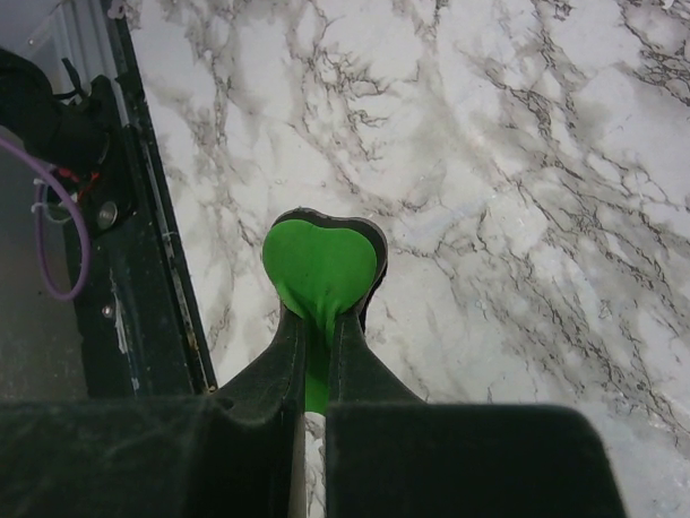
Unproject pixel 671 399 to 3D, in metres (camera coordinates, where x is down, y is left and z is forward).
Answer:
(0.073, -0.169, 0.227)

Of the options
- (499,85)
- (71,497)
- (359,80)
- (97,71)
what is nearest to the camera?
(71,497)

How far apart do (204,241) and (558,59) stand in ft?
1.017

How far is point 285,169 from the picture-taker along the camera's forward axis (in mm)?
373

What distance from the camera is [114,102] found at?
508 mm

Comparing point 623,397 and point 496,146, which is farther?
point 496,146

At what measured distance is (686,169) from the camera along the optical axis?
24.5cm

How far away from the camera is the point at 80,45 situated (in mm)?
570

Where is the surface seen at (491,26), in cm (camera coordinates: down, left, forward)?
(-16.6, -10.5, 31.6)

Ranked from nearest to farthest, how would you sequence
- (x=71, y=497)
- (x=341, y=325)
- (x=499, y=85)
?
1. (x=71, y=497)
2. (x=341, y=325)
3. (x=499, y=85)

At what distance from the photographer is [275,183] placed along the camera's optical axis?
1.230 feet

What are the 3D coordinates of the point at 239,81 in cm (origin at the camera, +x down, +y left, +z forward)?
(-16.8, 10.1, 42.1)

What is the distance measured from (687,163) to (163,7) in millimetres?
530

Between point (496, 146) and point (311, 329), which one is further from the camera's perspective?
point (496, 146)

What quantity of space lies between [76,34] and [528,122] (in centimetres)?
59.5

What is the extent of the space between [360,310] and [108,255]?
1.309ft

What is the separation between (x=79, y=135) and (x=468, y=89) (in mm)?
377

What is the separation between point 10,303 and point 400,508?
0.623 meters

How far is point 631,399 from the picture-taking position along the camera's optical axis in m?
0.234

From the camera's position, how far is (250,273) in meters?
0.367

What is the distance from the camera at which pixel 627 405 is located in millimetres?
235

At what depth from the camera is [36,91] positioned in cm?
39.3

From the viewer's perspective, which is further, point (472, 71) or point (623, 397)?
point (472, 71)
